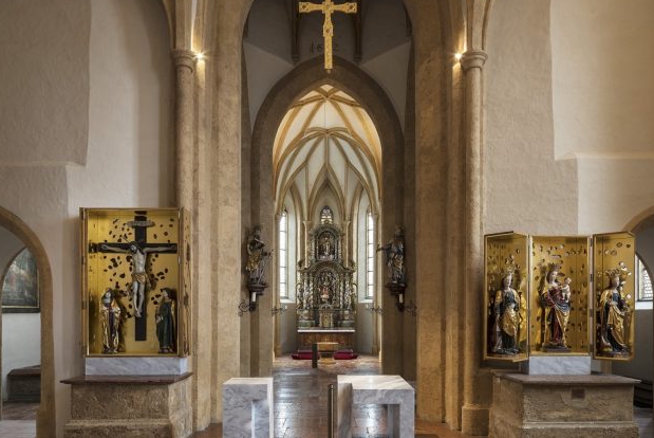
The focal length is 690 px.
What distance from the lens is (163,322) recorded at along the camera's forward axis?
989cm

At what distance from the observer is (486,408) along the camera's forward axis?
10.3m

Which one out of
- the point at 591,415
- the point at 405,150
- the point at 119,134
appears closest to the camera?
the point at 591,415

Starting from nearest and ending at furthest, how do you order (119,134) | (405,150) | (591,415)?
(591,415) < (119,134) < (405,150)

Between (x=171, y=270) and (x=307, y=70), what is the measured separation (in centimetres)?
948

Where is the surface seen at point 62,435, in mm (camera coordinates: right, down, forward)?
(-3748, 3066, 9864)

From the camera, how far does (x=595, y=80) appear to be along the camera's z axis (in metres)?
10.7

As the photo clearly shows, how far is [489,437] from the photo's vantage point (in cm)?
1001

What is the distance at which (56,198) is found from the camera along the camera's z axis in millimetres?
10173

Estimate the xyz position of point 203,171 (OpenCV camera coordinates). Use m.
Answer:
(-1.95, -0.74, 10.93)

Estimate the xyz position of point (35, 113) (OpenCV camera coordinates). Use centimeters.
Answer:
(-441, -159, 1050)

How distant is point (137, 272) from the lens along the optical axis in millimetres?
9925

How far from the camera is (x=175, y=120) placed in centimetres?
1064

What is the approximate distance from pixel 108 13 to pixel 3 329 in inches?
295

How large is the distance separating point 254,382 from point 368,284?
2006 cm

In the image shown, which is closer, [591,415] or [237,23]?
[591,415]

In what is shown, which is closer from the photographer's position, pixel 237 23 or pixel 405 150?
pixel 237 23

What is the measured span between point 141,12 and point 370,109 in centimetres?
837

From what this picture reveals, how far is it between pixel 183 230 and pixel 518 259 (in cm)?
479

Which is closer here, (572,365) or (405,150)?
(572,365)

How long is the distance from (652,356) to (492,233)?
4.92 m

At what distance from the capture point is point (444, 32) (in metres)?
11.5

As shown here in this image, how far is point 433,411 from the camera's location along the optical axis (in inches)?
437
